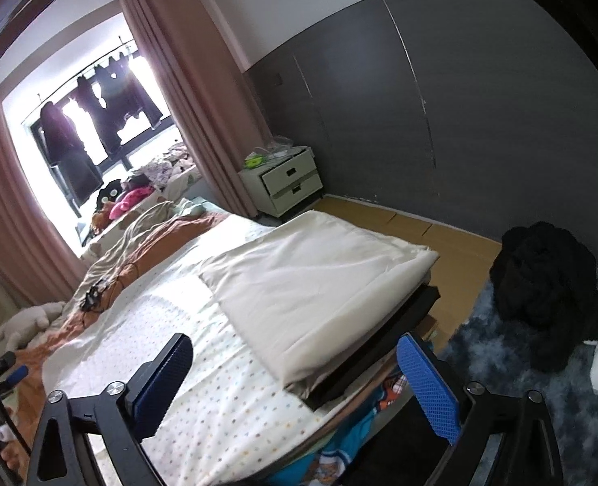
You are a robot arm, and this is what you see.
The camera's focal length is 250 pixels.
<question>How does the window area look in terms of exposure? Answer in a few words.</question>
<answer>Very bright and overexposed</answer>
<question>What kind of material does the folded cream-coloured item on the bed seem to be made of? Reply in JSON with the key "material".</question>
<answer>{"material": "fabric"}</answer>
<question>Estimate the camera's range to the folded cream-coloured cloth located at (x=315, y=285). Give it in m. Leave out the unit.</question>
<answer>0.37</answer>
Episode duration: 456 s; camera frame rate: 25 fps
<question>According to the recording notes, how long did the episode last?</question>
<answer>The episode lasted 456 s.</answer>
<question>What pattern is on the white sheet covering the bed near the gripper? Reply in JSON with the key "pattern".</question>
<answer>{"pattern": "small scattered dots or spots"}</answer>
